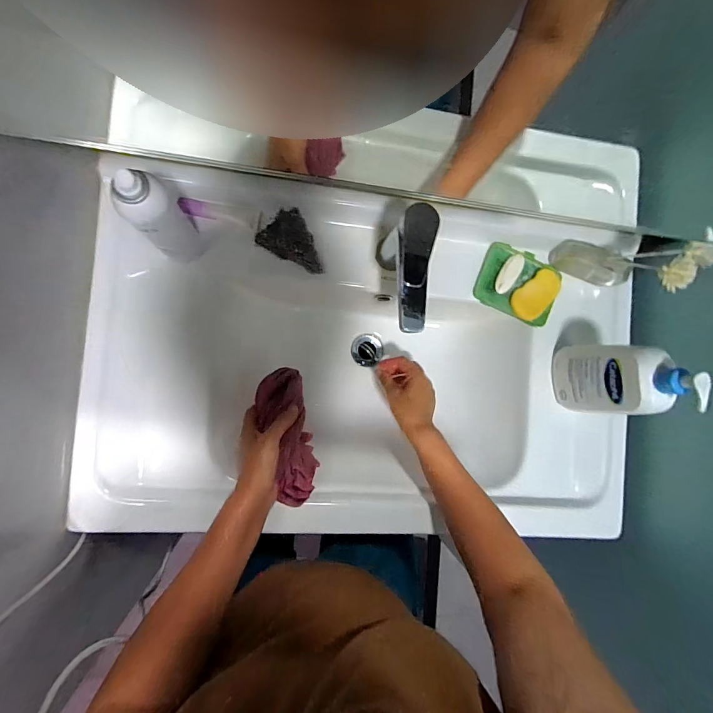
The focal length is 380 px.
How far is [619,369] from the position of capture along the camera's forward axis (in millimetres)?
476

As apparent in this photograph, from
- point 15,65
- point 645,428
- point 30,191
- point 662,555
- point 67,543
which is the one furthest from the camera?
point 645,428

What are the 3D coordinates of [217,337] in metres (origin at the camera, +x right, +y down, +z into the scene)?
(-0.208, -0.029, 0.563)

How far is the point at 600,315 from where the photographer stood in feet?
2.002

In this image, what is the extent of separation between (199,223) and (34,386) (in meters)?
0.290

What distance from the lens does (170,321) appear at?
531 mm

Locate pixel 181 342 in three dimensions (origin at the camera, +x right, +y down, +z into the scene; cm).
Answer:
(-25.2, -2.0, 54.2)

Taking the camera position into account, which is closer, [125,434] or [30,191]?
[30,191]

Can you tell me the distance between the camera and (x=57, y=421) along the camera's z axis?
0.486 m

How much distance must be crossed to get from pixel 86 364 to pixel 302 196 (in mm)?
364

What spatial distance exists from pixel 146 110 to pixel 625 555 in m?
0.935

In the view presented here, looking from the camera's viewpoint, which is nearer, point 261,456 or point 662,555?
point 261,456

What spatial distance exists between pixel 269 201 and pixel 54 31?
0.270 metres

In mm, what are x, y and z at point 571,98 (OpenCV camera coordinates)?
(466, -560, 815)

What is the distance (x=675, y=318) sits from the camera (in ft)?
1.768

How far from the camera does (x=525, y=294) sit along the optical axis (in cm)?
60.4

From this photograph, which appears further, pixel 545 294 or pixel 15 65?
pixel 545 294

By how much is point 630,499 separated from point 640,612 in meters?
0.153

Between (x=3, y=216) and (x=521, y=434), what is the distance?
73.0cm

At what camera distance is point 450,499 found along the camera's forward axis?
48.0 cm

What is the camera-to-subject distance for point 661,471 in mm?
530

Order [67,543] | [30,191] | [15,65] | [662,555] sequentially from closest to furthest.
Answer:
1. [15,65]
2. [30,191]
3. [67,543]
4. [662,555]

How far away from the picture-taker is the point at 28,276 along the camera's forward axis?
1.446ft
